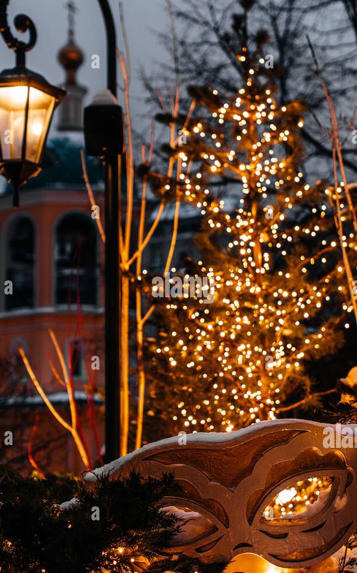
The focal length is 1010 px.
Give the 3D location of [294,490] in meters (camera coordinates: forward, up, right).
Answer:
(6.70, -1.37, 0.78)

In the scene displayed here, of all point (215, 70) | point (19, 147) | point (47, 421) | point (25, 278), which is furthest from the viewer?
point (25, 278)

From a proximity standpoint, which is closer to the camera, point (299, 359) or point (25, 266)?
point (299, 359)

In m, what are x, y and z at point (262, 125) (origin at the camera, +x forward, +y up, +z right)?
(9.06, 1.44, 0.75)

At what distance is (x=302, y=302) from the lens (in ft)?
27.3

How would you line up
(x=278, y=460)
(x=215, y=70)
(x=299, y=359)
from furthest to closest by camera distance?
(x=215, y=70), (x=299, y=359), (x=278, y=460)

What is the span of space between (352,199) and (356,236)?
0.61 metres

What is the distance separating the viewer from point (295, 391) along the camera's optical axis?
33.0 ft

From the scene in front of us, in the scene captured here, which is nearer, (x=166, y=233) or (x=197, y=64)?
(x=197, y=64)

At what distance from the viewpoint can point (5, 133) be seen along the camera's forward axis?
5774 mm

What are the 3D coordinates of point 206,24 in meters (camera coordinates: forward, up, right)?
(16.27, 4.21, 0.45)

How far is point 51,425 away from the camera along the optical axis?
29.7m

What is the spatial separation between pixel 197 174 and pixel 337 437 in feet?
17.7

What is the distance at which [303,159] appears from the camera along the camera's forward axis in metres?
11.8

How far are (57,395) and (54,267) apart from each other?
5686 mm

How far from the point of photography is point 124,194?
55.8 feet

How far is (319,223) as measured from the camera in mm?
8654

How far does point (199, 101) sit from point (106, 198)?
121 inches

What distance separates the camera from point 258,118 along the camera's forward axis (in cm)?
867

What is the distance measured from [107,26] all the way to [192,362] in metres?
3.15

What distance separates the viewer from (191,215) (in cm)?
4504

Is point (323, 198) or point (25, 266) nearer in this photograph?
point (323, 198)

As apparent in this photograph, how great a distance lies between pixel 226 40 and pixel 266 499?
5444mm
